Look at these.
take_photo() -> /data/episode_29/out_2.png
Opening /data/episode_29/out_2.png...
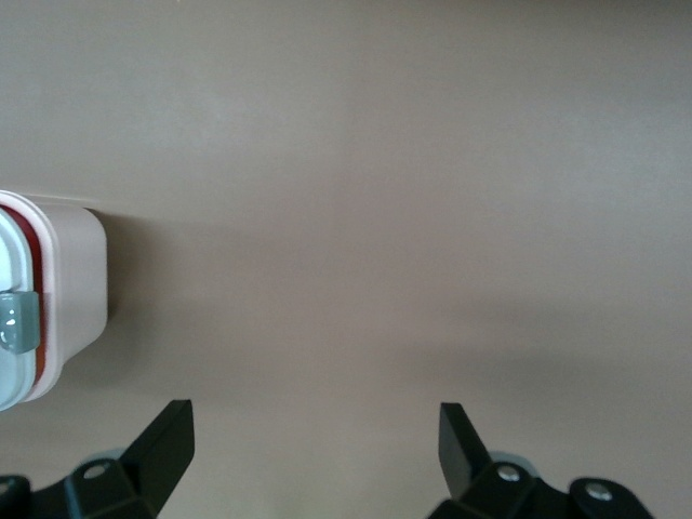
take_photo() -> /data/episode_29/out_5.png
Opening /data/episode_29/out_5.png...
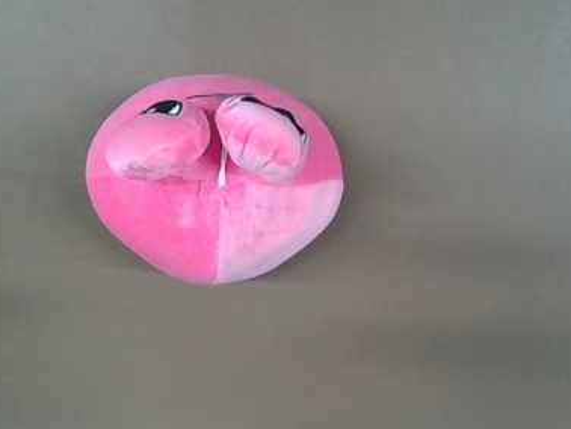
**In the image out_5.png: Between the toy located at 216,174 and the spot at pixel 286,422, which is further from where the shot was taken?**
The spot at pixel 286,422.

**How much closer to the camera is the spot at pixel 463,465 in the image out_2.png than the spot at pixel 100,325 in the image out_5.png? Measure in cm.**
41.5cm.

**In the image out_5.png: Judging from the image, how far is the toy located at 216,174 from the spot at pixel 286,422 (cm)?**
30.5cm.

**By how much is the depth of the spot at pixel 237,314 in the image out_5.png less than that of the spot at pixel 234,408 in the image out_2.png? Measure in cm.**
8.0cm.

